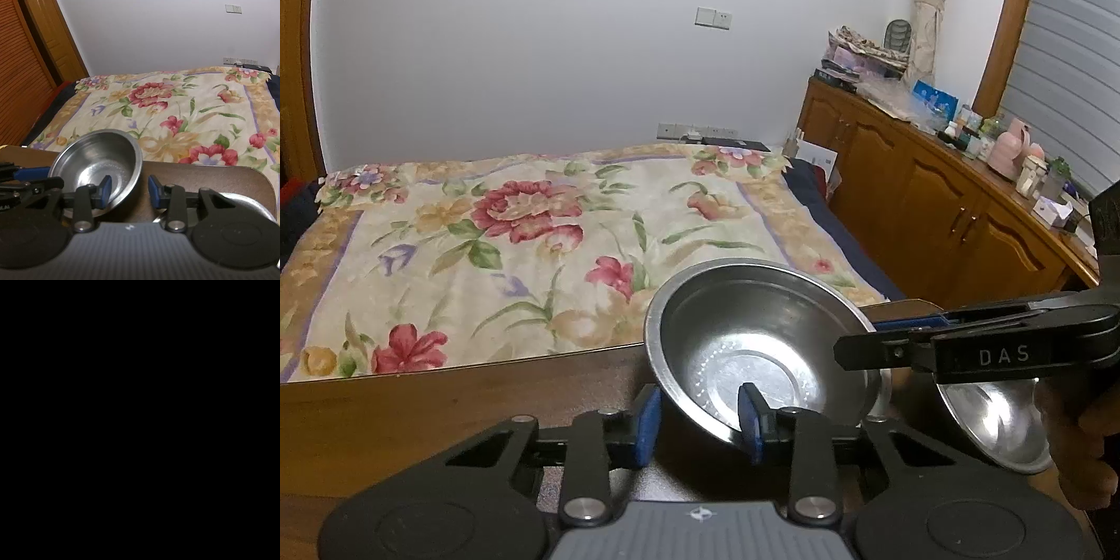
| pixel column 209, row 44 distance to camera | 130.4 cm. |
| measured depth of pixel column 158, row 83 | 93.6 cm. |
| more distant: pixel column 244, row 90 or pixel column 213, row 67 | Pixel column 213, row 67. |
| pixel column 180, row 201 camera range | 7.8 cm. |
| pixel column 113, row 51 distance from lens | 168.9 cm. |
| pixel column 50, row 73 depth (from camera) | 96.0 cm. |
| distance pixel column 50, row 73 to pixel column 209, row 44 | 149.0 cm. |
